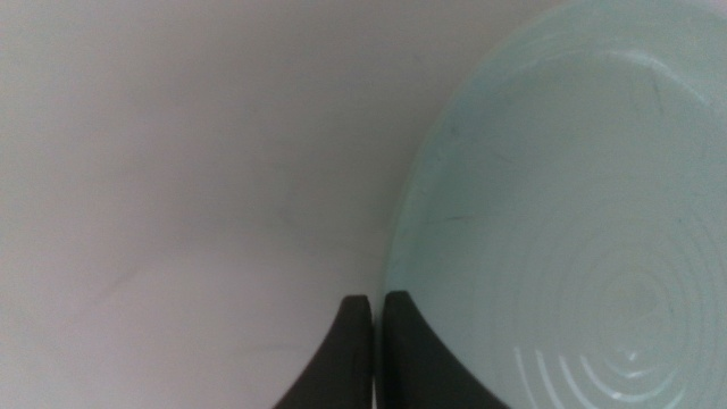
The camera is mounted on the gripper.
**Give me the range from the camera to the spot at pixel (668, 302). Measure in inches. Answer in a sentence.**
From the look of it, the spot at pixel (668, 302) is 6.3 in from the camera.

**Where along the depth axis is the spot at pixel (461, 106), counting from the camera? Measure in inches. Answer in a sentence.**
In this image, the depth of the spot at pixel (461, 106) is roughly 6.4 in.

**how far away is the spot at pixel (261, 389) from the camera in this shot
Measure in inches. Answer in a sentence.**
The distance from the camera to the spot at pixel (261, 389) is 5.7 in.

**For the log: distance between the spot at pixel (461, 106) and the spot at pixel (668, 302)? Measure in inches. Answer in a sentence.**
The spot at pixel (668, 302) lies at a distance from the spot at pixel (461, 106) of about 3.5 in.

